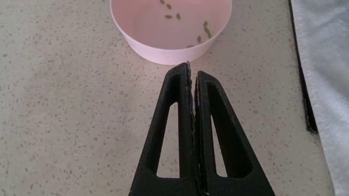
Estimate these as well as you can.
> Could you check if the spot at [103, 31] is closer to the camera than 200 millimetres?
nope
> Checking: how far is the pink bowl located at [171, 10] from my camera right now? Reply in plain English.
That's 369 millimetres.
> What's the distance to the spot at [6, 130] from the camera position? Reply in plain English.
I'd estimate 298 millimetres.
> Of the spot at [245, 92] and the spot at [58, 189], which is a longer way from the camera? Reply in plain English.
It's the spot at [245, 92].
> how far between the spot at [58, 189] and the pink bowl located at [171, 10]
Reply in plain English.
Roughly 217 millimetres in a straight line.
